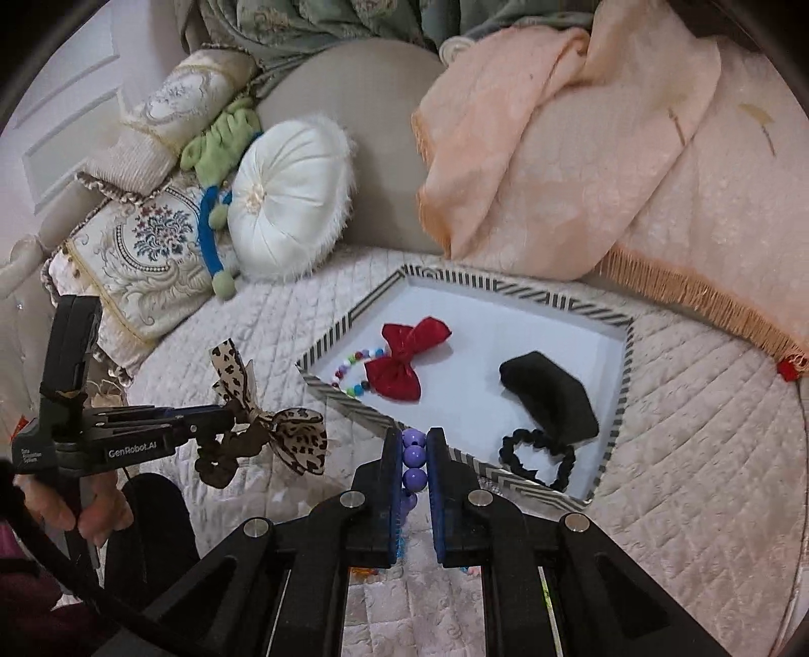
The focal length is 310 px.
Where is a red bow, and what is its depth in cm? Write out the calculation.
Location: (392, 377)
Edge pixels: (384, 396), (421, 320)
Size in pixels = √((421 - 384)² + (396 - 320)²) = 85 px
Physical size ≈ 9.4 cm
Distance = focal length · physical size / size in pixels = 310 · 9.4 / 85 = 34.3 cm
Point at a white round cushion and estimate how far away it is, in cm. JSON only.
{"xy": [287, 213], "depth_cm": 51.6}
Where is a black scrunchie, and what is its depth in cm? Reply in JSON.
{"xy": [537, 436], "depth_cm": 25.1}
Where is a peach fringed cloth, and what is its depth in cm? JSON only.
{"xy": [526, 122], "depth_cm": 31.8}
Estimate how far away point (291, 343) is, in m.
0.448
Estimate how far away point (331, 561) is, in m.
0.052
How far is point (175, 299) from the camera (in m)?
0.595
